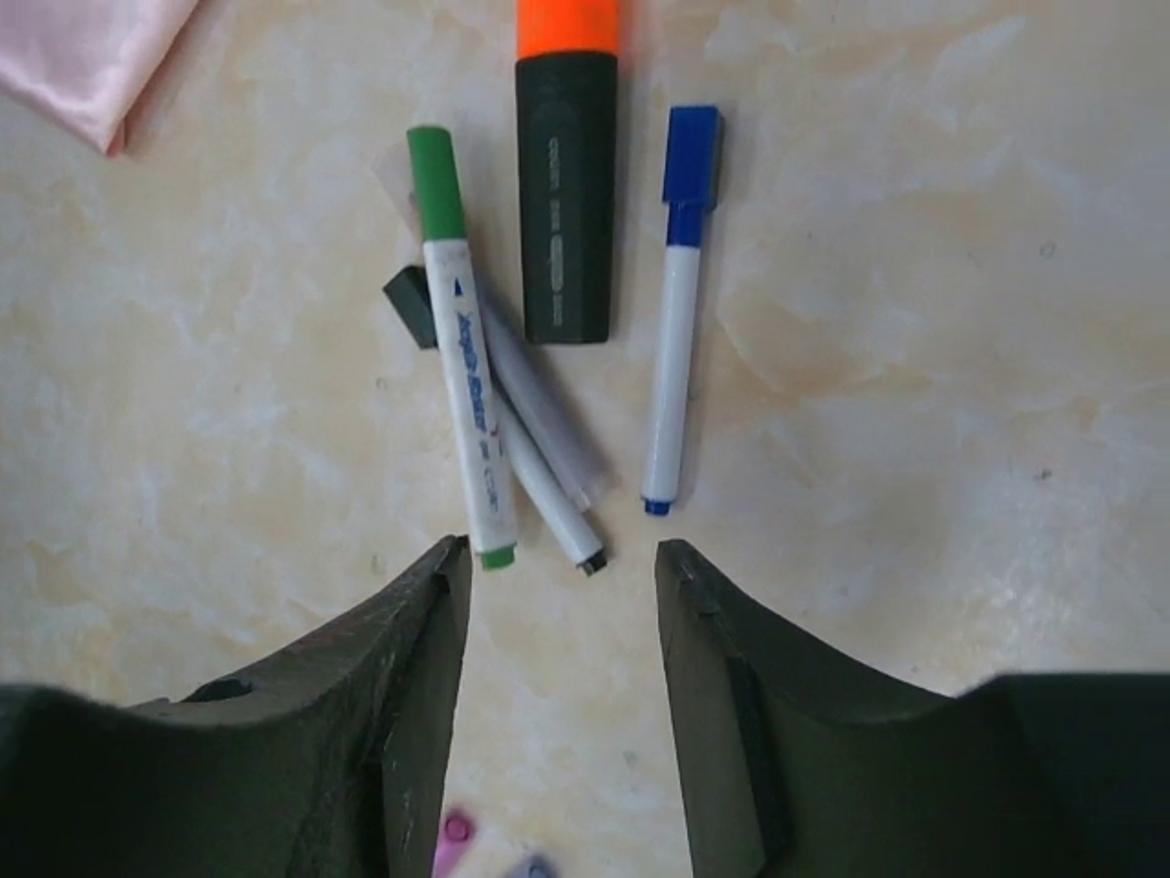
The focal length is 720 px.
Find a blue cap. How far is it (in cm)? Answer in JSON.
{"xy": [697, 127], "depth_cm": 17.1}
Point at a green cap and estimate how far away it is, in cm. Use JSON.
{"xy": [432, 154], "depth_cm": 18.9}
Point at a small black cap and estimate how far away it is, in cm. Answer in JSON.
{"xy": [408, 291], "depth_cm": 20.7}
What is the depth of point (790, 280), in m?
0.181
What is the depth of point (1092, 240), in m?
0.156
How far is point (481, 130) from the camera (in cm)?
20.5
